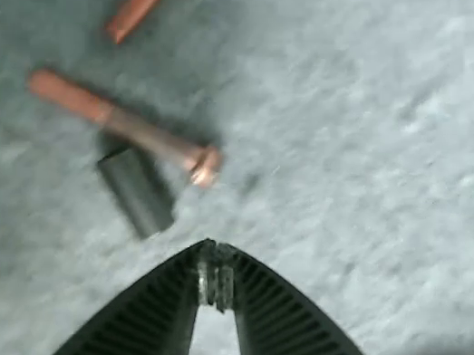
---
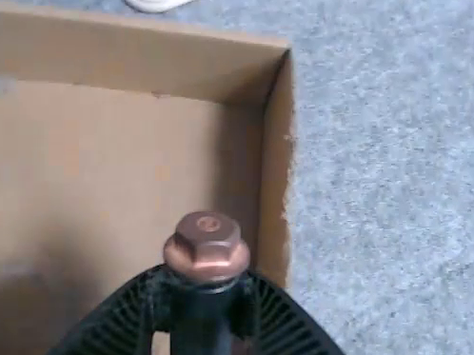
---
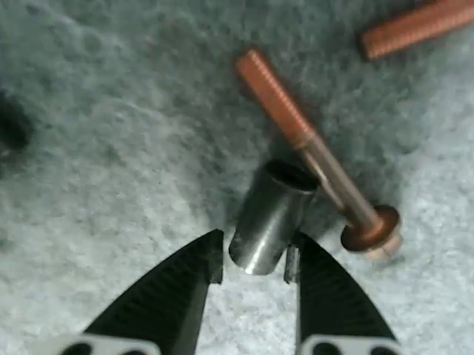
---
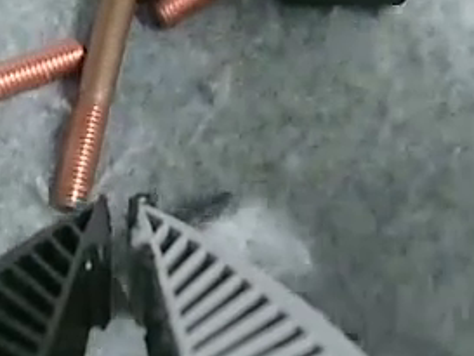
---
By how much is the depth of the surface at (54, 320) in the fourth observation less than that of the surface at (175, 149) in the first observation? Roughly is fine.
5 cm.

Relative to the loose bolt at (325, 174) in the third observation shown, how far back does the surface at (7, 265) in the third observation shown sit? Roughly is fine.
3 cm.

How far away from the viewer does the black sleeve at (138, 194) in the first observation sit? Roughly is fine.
15 cm.

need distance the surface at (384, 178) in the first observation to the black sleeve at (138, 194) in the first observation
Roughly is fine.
10 cm.

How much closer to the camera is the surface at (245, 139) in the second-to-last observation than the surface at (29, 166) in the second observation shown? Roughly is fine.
10 cm.

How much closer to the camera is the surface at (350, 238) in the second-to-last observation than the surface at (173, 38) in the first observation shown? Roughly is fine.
5 cm.

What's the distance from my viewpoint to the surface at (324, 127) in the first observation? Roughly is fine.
17 cm.

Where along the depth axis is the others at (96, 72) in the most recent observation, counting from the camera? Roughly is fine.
20 cm.

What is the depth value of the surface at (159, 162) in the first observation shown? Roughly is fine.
16 cm.

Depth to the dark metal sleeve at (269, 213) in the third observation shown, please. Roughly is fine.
10 cm.

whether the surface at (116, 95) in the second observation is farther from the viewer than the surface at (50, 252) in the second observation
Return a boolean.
True

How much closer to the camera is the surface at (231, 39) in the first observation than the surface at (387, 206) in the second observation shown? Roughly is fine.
6 cm.

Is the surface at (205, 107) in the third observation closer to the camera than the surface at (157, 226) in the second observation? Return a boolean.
True

